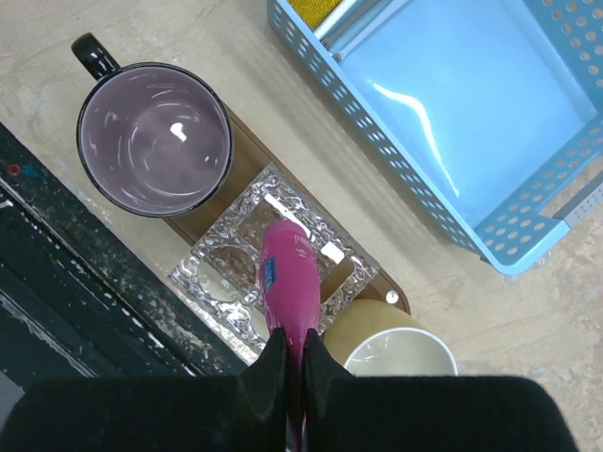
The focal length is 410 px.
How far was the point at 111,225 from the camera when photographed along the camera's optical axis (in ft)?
1.145

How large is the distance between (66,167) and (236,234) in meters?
0.185

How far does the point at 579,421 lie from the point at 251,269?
0.236 meters

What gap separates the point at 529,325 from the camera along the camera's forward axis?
1.348 feet

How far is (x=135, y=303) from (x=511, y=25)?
1.387 ft

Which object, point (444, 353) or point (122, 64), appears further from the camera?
point (122, 64)

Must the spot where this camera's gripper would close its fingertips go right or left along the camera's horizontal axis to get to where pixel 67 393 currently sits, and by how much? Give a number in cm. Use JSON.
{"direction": "left", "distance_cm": 1.8}

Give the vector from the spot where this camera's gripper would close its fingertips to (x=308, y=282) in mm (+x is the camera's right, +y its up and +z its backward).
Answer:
(5, 16, -17)

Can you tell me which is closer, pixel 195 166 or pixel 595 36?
pixel 195 166

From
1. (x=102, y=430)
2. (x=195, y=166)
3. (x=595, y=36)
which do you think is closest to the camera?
(x=102, y=430)

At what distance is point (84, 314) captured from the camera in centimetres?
35.1

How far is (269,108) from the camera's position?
355 mm

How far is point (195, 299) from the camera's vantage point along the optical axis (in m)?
0.260

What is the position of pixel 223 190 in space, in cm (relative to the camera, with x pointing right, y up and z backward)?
(-6.3, 2.9, -33.4)

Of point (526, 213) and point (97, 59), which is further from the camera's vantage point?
point (526, 213)

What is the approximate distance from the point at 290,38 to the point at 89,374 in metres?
0.330

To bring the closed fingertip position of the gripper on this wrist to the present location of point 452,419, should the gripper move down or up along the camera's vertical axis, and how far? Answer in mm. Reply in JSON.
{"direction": "up", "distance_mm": 22}

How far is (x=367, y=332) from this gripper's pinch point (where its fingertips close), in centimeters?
12.1

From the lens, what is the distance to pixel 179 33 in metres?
0.339

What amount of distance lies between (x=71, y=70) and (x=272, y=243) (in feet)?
0.848

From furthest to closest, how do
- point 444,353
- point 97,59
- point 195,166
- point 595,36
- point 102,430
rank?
point 595,36 > point 195,166 > point 444,353 > point 97,59 > point 102,430

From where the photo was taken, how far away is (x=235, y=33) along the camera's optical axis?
1.128 feet

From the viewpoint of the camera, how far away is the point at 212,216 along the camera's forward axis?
0.332 metres

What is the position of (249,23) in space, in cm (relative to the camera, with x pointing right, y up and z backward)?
(-4.4, 17.1, -34.4)

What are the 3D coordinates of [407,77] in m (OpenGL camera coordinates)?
(0.094, 0.132, -0.364)

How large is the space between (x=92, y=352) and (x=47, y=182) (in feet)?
0.498

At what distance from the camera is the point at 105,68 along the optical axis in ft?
0.788
